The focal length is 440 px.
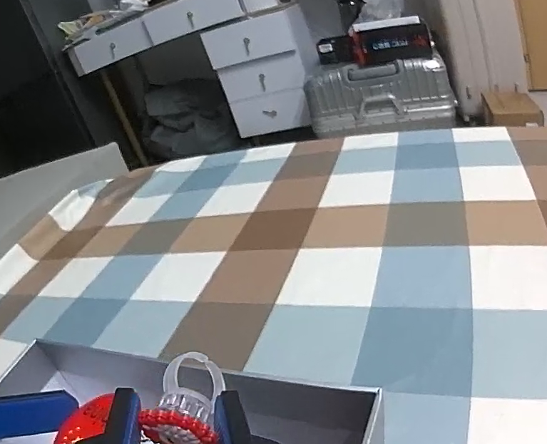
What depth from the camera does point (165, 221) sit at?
1.462 feet

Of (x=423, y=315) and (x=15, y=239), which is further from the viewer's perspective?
(x=15, y=239)

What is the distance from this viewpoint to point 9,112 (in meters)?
1.906

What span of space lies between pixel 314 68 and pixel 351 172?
3.700 feet

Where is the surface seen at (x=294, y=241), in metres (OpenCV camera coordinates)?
(0.016, 0.015, 0.346)

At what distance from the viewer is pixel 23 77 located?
176.6 centimetres

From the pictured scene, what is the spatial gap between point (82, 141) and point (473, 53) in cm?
169.2

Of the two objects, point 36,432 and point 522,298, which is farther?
point 522,298

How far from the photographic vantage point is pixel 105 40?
1.632 meters

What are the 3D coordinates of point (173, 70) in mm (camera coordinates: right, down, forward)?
(-466, -774, 2083)

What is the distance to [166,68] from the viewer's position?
2091 mm

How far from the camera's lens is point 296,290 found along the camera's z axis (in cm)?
29.2

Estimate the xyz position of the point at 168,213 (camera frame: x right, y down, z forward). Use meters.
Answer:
(-0.111, -0.010, 0.459)

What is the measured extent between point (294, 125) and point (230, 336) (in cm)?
150.3

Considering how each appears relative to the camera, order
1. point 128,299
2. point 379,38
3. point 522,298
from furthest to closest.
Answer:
point 379,38 > point 128,299 > point 522,298

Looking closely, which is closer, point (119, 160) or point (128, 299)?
point (128, 299)

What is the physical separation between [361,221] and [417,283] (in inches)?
3.55

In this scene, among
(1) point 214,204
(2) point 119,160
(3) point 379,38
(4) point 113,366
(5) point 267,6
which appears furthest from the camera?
(5) point 267,6

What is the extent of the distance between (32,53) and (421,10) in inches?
68.30

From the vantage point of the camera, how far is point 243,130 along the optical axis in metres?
1.763

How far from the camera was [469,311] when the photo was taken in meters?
0.234

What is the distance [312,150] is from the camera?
505 mm

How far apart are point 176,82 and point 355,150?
5.655 ft
